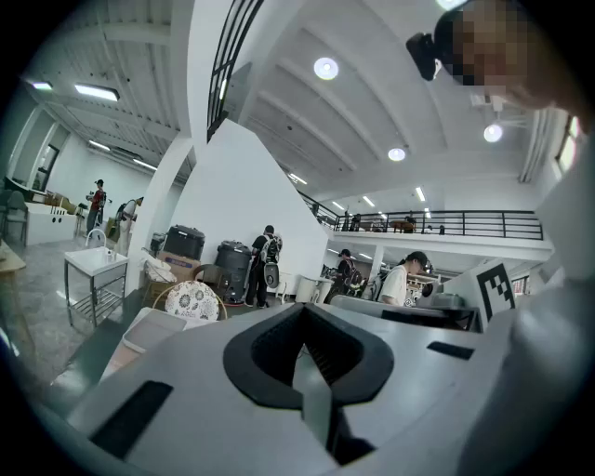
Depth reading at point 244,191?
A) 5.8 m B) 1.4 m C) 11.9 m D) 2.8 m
D
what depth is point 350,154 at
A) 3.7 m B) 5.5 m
B
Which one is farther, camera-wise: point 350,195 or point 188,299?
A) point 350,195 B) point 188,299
A
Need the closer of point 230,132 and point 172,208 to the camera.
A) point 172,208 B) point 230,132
B
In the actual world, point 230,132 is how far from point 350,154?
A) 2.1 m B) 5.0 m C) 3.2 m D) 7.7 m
B
